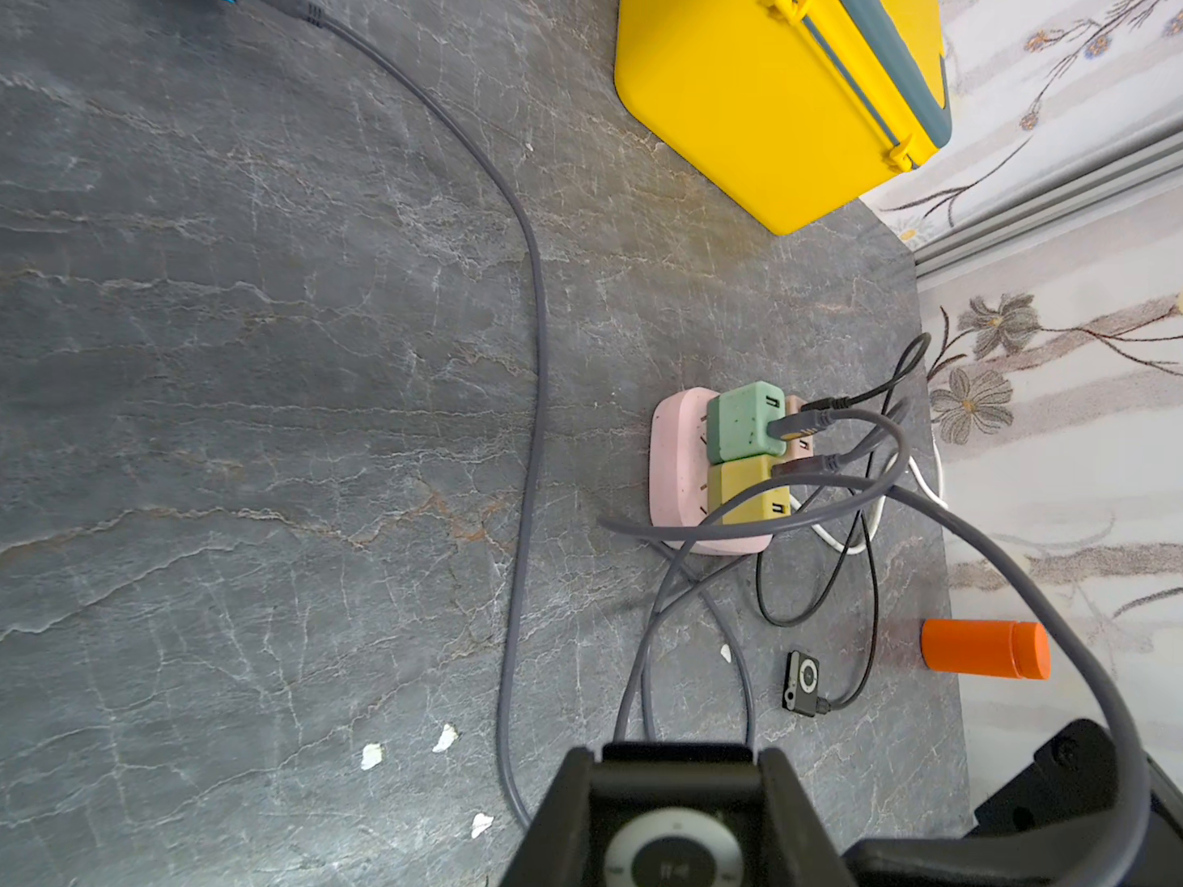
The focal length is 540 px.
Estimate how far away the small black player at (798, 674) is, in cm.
39.9
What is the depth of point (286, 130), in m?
0.231
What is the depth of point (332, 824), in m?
0.207
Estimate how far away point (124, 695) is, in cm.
17.4
